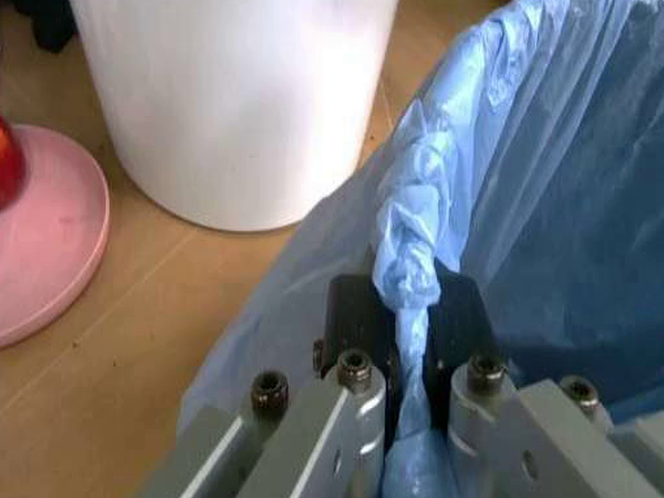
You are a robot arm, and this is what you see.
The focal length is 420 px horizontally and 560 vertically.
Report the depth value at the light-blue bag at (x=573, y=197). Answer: Looks like 0.195 metres.
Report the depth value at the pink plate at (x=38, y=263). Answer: Looks like 0.458 metres.
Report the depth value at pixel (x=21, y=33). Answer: Looks like 0.623 metres.
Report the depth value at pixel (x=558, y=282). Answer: Looks like 0.220 metres.
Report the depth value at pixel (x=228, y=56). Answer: Looks like 0.382 metres.
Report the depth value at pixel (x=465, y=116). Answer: Looks like 0.131 metres.
